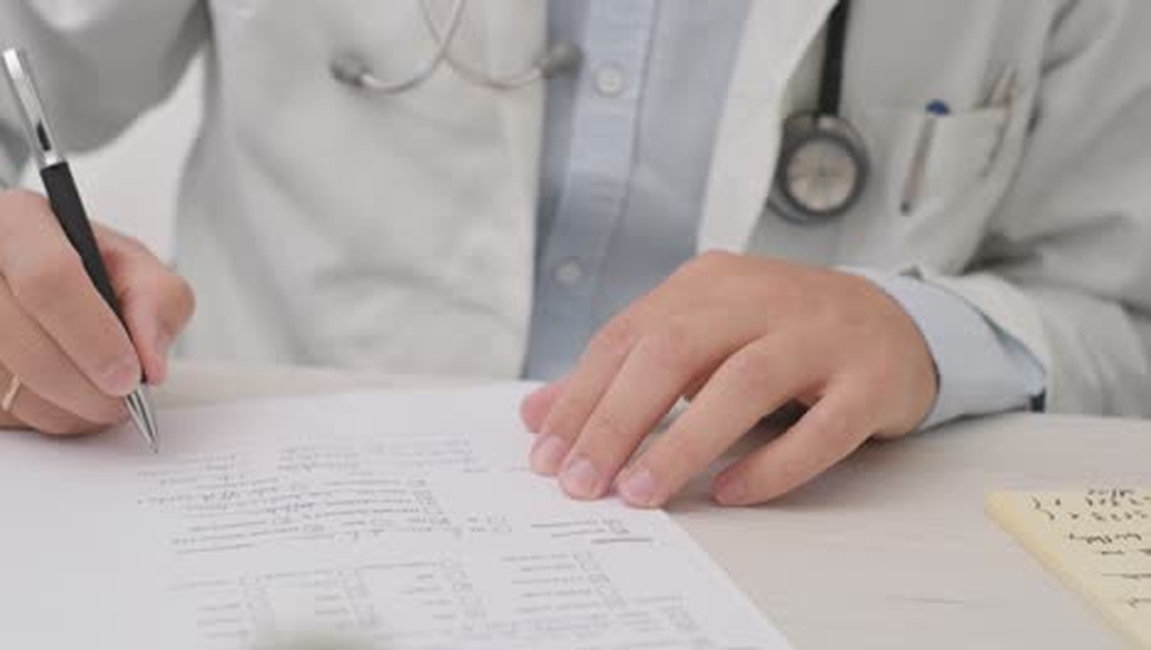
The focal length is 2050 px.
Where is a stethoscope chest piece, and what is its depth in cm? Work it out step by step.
Pixel: (820, 168)
Edges: (800, 222), (837, 116)
Span in the image = sqrt((837 - 800)^2 + (222 - 116)^2) = 112 px
Physical span ≈ 5.0 cm
Depth = focal length * physical span / span in the image = 2050 * 5.0 / 112 = 91.5 cm
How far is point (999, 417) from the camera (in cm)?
79.8
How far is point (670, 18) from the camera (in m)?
0.912
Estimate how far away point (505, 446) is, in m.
0.721
